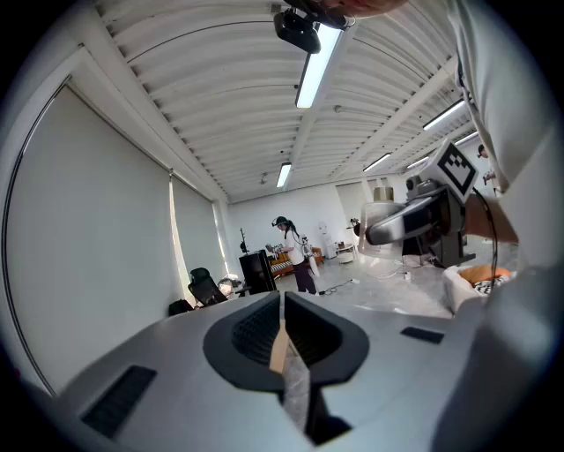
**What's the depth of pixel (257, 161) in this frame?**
283.7 cm

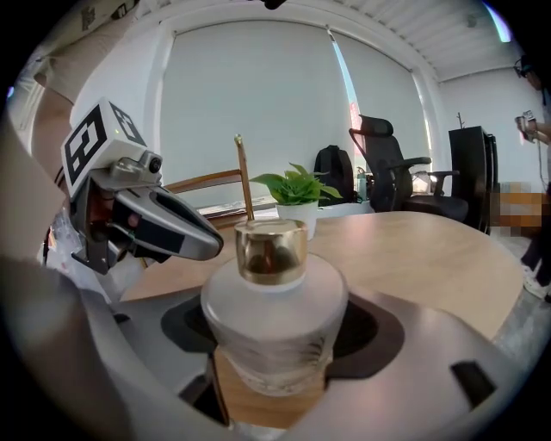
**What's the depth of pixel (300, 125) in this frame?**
95.6 cm

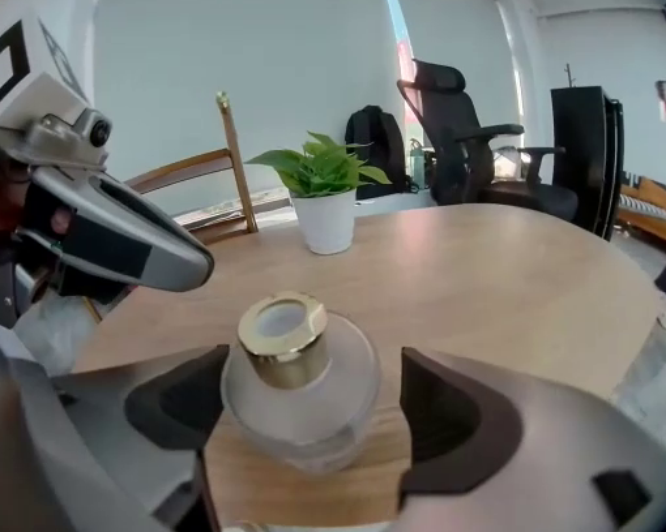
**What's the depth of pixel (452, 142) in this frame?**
80.9 cm

